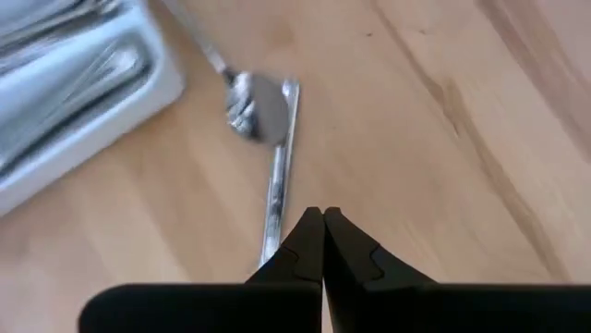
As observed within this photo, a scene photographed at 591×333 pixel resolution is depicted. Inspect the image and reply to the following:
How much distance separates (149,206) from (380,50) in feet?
0.57

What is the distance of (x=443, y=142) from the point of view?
168 mm

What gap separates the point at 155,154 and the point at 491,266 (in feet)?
0.69

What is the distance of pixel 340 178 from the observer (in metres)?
0.18

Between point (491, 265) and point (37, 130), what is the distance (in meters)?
0.28

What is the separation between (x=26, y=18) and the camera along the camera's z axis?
184 mm

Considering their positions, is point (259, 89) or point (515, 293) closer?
point (515, 293)

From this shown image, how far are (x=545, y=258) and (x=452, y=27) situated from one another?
13.8cm

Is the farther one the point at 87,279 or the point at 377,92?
the point at 87,279

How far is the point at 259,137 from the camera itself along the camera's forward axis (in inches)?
7.05

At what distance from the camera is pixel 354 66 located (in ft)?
0.57

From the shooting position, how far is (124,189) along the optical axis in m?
0.20

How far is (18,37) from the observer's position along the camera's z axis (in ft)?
0.60

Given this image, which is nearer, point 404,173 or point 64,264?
point 404,173

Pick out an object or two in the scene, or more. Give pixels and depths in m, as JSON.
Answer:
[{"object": "shiny metal spoon", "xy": [256, 104], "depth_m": 0.179}]

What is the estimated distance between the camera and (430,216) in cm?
17.0

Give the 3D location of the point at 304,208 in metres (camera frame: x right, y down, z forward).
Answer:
(0.004, 0.023, 0.180)

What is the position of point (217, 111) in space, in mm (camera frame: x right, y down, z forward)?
(-50, -36, 185)
